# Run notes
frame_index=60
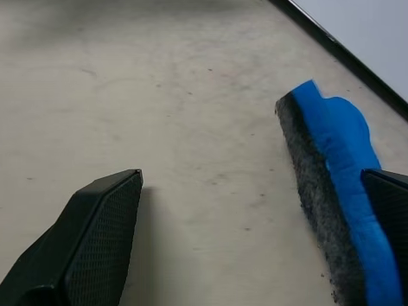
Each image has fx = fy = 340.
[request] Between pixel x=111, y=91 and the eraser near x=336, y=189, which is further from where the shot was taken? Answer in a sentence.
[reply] Of the eraser near x=336, y=189 and pixel x=111, y=91, the one sitting further away is pixel x=111, y=91.
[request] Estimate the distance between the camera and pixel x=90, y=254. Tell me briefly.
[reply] Pixel x=90, y=254 has a depth from the camera of 0.067 meters.
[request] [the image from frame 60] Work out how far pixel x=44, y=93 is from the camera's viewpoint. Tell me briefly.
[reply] The camera depth at pixel x=44, y=93 is 0.128 meters.
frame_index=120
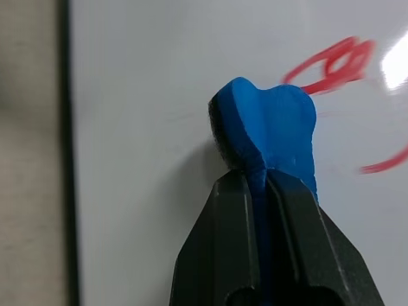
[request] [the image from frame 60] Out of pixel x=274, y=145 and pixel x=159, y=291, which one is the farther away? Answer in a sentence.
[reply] Measured from the camera, the farther of pixel x=274, y=145 and pixel x=159, y=291 is pixel x=274, y=145.
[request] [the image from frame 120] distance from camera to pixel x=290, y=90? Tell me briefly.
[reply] The depth of pixel x=290, y=90 is 0.112 meters.
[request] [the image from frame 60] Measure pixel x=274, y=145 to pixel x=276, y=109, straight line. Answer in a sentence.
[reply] A straight line from pixel x=274, y=145 to pixel x=276, y=109 would be 0.013 meters long.
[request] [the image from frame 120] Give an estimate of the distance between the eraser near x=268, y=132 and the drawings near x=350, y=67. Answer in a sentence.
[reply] The direct distance between the eraser near x=268, y=132 and the drawings near x=350, y=67 works out to 0.050 meters.
